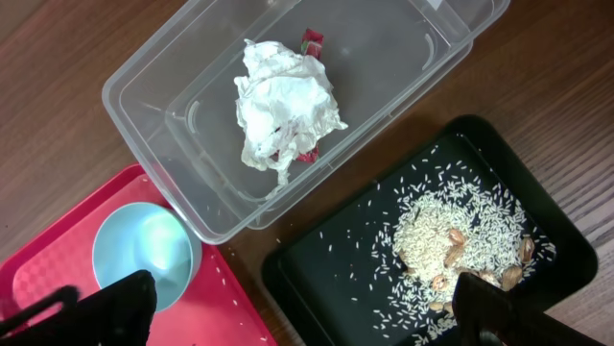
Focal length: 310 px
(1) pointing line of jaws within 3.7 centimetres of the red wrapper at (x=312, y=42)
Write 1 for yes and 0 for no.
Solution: 0
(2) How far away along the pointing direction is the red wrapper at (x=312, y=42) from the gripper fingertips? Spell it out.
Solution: twenty-seven centimetres
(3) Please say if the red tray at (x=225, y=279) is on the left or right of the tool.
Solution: left
